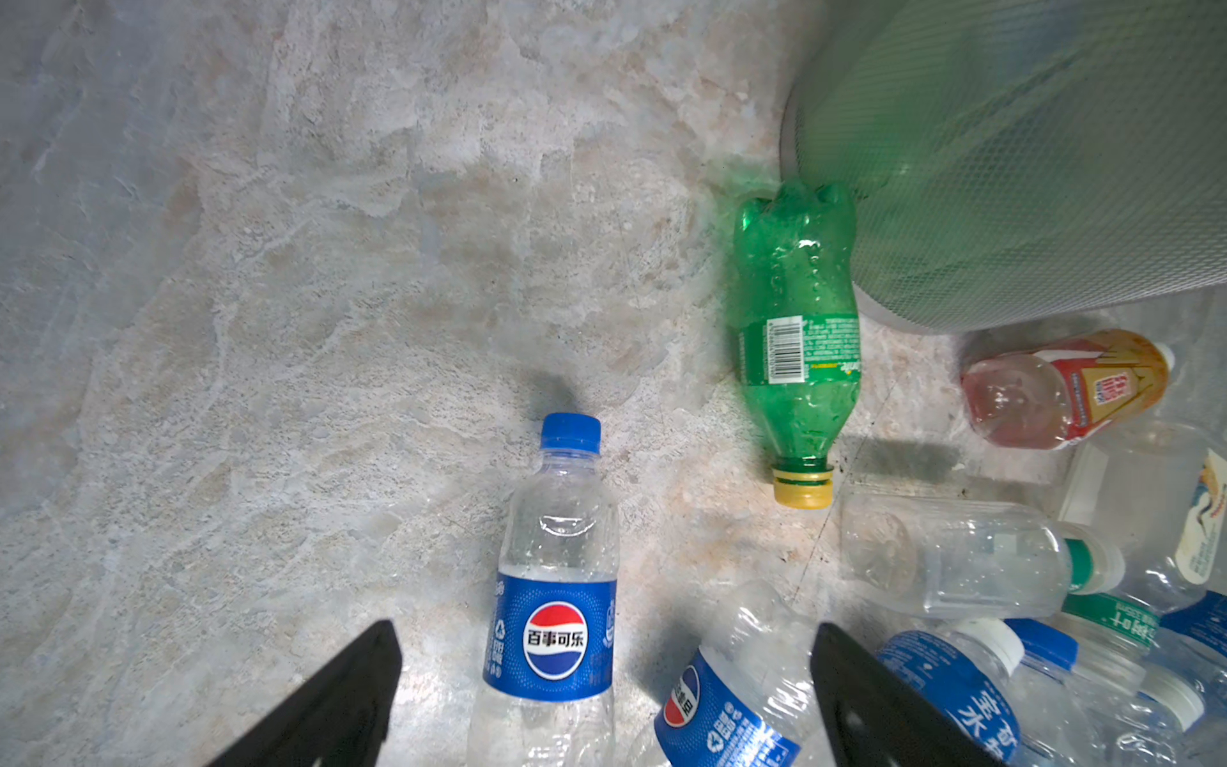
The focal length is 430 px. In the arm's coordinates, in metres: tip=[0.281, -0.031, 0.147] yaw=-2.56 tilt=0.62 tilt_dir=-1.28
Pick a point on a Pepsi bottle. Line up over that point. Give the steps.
Pepsi bottle: at (543, 709)
Spot straight below the gripper: (556, 550)
Offset right in the image ~ -0.004 m
Offset up in the image ~ -0.056 m
Image right, in the arm's axes = (cos(yaw), sin(yaw)) = (cos(-2.56), sin(-2.56)) = (-0.836, -0.549)
Image up, in the arm's axes = (-sin(yaw), cos(yaw)) = (0.549, -0.836)
Move = offset right * image right + offset up * image up = -0.004 * (-0.836, -0.549) + (-0.056) * (0.549, -0.836) = (-0.027, 0.049) m
Target = tip + move = (0.281, -0.031) + (-0.027, 0.049) = (0.254, 0.018) m
Length of the move = sqrt((-0.027)**2 + 0.049**2) = 0.056 m
Lined up before moving (within 0.02 m)? 0.056 >= 0.02, so no
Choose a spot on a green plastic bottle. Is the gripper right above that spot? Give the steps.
Green plastic bottle: at (790, 302)
Spot straight below the gripper: (556, 550)
Offset right in the image ~ 0.118 m
Offset up in the image ~ 0.109 m
Image right, in the arm's axes = (cos(yaw), sin(yaw)) = (cos(-2.56), sin(-2.56)) = (-0.836, -0.549)
Image up, in the arm's axes = (-sin(yaw), cos(yaw)) = (0.549, -0.836)
Move = offset right * image right + offset up * image up = 0.118 * (-0.836, -0.549) + 0.109 * (0.549, -0.836) = (-0.039, -0.156) m
Target = tip + move = (0.281, -0.031) + (-0.039, -0.156) = (0.242, -0.187) m
Length of the move = sqrt((-0.039)**2 + (-0.156)**2) = 0.161 m
Lined up (within 0.02 m)? 0.161 >= 0.02, so no
